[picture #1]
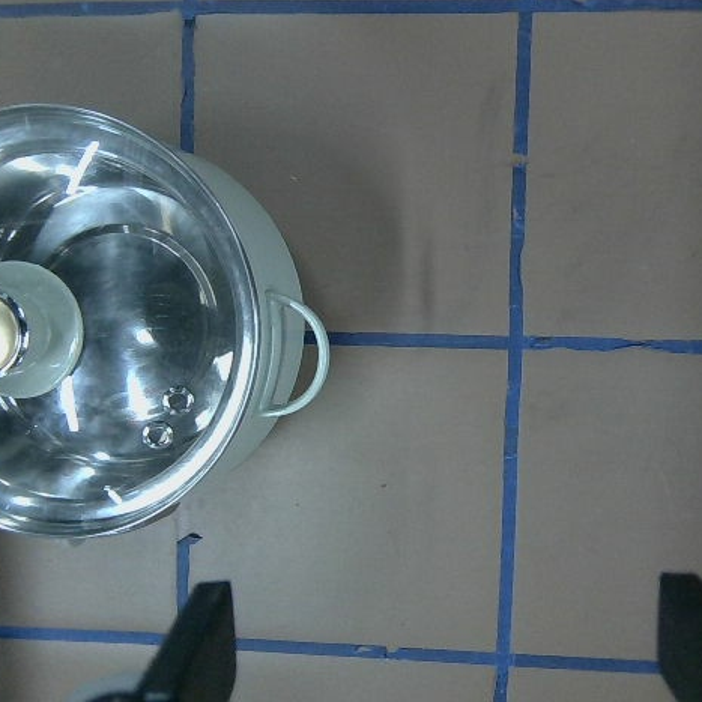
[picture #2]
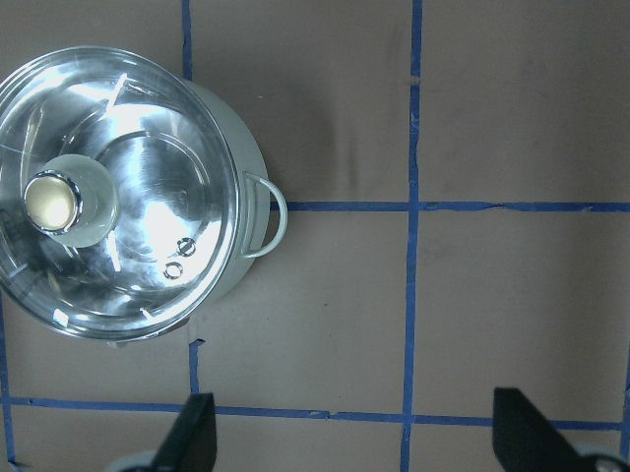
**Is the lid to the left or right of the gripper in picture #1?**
left

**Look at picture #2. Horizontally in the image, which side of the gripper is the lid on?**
left

